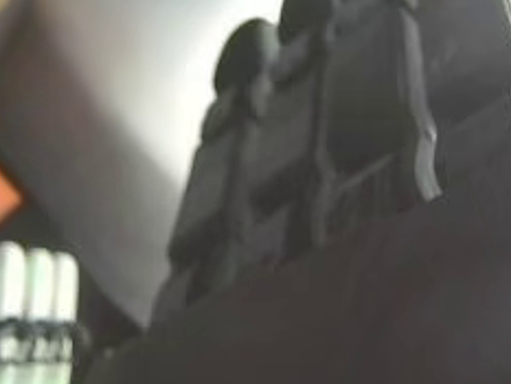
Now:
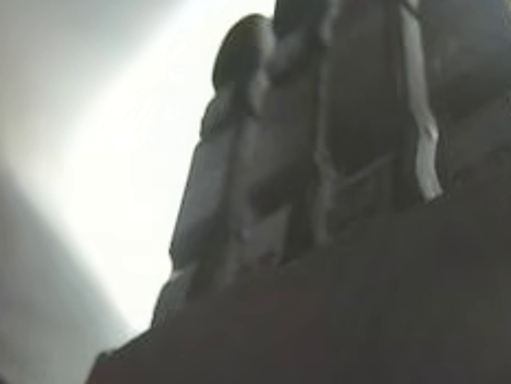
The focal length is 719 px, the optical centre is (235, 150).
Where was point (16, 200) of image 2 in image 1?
[128, 144]
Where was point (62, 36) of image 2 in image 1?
out of view
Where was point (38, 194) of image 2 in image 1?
[149, 137]
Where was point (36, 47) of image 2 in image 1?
out of view
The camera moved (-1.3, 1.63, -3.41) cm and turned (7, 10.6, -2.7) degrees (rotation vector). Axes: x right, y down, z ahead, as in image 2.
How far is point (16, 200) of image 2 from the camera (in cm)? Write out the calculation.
Match in image 1: (128, 144)
Lens distortion: small
With the camera's turn undone = (128, 144) rotated by (-7, -10.6, 2.7) degrees = (-16, 226)
Parallax in x = -16 − 16 = -32 px
Pixels from centre = -16 − 235 = -251 px
Depth = (focal length × move right − pixels from centre × move ahead) ÷ parallax = (719 × (-1.3) − (-251) × (-3.41)) ÷ (-32) = (-934.7 − 855.91) ÷ (-32) = -1790.61 ÷ (-32) = 56.0 cm
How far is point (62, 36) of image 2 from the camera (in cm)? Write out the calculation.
Match in image 1: out of view, so can't triangulate
Estimated depth ≈ 47.7 cm
